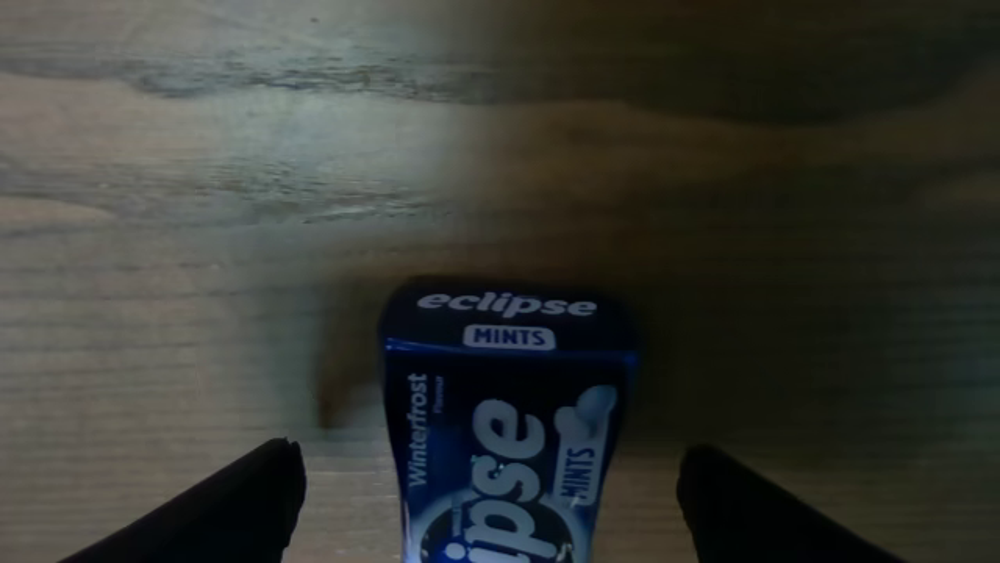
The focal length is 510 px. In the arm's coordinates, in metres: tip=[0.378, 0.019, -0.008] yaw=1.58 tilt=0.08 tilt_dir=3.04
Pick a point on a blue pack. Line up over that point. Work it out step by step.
Blue pack: pixel (508, 354)
Where the gripper would land: (498, 443)
Gap right in the picture ≈ 0.001 m
Gap up in the picture ≈ 0.026 m
Picture right, in the arm's axes = (cos(yaw), sin(yaw)) = (cos(1.58), sin(1.58)) = (-0.009, 1.000)
Picture up, in the arm's axes = (-sin(yaw), cos(yaw)) = (-1.000, -0.009)
Move = gap right × picture right + gap up × picture up = 0.001 × (-0.009, 1.000) + 0.026 × (-1.000, -0.009) = (-0.026, 0.001) m
Goal = tip + move = (0.378, 0.019) + (-0.026, 0.001) = (0.352, 0.020) m
Length of the move = √((-0.026)² + 0.001²) = 0.026 m
Lined up before moving (within 0.02 m)? 0.026 ≥ 0.02, so no
